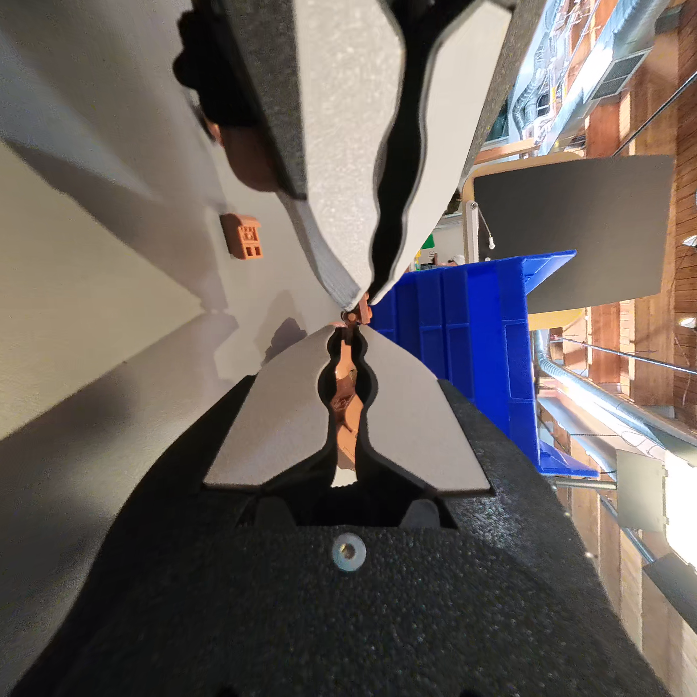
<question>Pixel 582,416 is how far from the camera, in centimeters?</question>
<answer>It's 481.0 centimeters away.</answer>
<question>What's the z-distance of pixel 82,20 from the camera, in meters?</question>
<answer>0.099 meters from the camera.</answer>
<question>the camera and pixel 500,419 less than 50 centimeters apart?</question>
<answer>yep</answer>
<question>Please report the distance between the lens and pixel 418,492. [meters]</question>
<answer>Estimated at 0.064 meters.</answer>
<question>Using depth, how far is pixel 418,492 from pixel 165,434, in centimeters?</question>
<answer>10.5 centimeters or so.</answer>
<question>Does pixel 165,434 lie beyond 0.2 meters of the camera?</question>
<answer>nope</answer>
